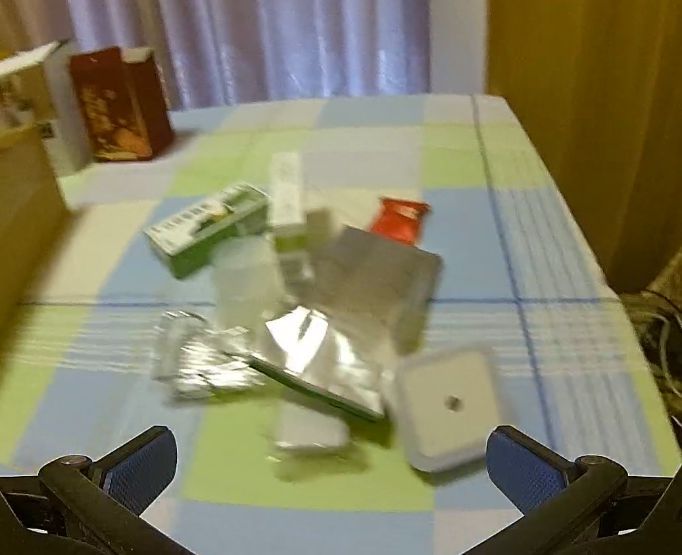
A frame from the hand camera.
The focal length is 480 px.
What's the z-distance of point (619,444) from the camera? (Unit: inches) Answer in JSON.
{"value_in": 10.3}

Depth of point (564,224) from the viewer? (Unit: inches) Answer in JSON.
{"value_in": 17.4}

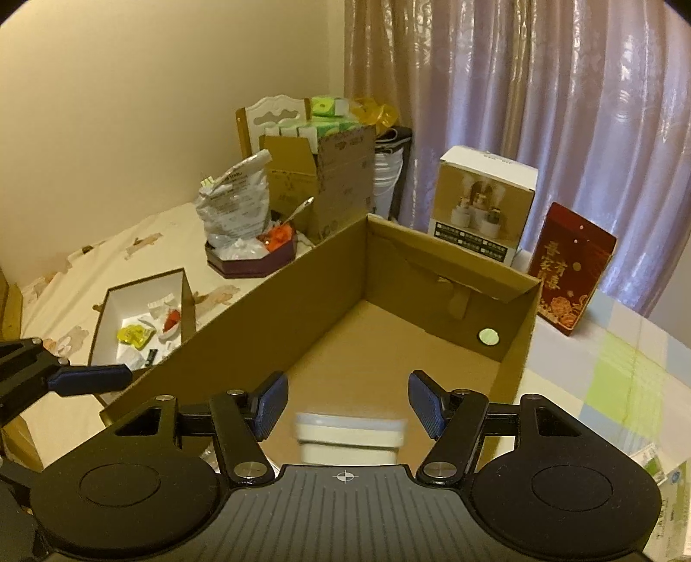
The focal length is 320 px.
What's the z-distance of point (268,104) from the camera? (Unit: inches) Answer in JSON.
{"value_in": 44.4}

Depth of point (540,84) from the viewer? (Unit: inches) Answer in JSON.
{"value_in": 34.7}

